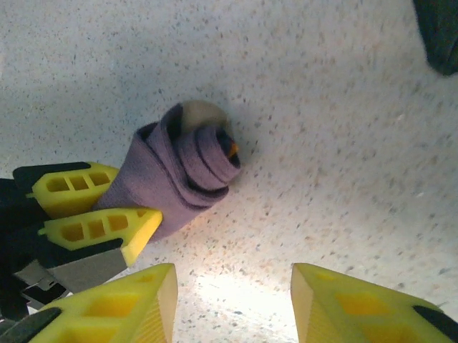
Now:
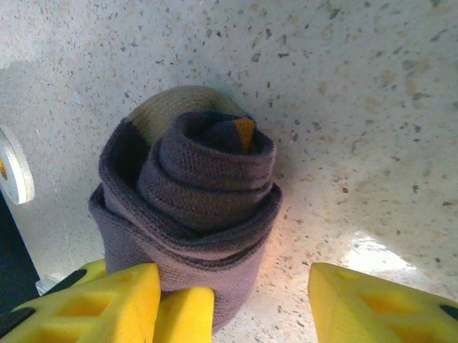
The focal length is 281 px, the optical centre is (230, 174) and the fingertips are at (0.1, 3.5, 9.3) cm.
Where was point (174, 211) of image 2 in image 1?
[190, 170]
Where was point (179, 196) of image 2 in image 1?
[197, 165]
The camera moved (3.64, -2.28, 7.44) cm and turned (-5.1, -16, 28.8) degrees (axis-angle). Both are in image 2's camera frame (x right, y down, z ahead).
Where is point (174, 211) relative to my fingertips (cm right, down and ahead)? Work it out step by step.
Same point in image 1: (190, 170)
Lens distortion: small
With the camera's turn undone = (190, 170) rotated by (5.1, 16, -28.8) degrees = (263, 146)
Parallax in x = 263 - 174 = 89 px
Pixels from centre = 263 - 230 = 33 px
Depth = (focal length * move right - pixels from centre * move ahead) / parallax = (281 * 3.64 - 33 * 7.44) / 89 = (1022.84 - 245.52) / 89 = 777.32 / 89 = 8.7 cm
Right of the camera = (x - centre x) * depth / focal length = (174 - 230) * 8.7 / 281 = -1.7 cm
Down from the camera = (y - centre y) * depth / focal length = (211 - 174) * 8.7 / 281 = 1.1 cm
Offset = (right, down, depth) - fingertips = (-1.7, 1.1, 8.7) - (0.1, 3.5, 9.3) = (-1.8, -2.4, -0.6) cm
Between the fingers? no
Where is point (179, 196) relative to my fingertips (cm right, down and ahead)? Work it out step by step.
Same point in image 1: (197, 165)
Lens distortion: small
With the camera's turn undone = (197, 165) rotated by (5.1, 16, -28.8) degrees = (266, 138)
Parallax in x = 266 - 179 = 87 px
Pixels from centre = 266 - 230 = 36 px
Depth = (focal length * move right - pixels from centre * move ahead) / parallax = (281 * 3.64 - 36 * 7.44) / 87 = (1022.84 - 267.84) / 87 = 755 / 87 = 8.7 cm
Right of the camera = (x - centre x) * depth / focal length = (179 - 230) * 8.7 / 281 = -1.6 cm
Down from the camera = (y - centre y) * depth / focal length = (196 - 174) * 8.7 / 281 = 0.7 cm
Offset = (right, down, depth) - fingertips = (-1.6, 0.7, 8.7) - (0.1, 3.5, 9.3) = (-1.7, -2.8, -0.6) cm
Between the fingers? no
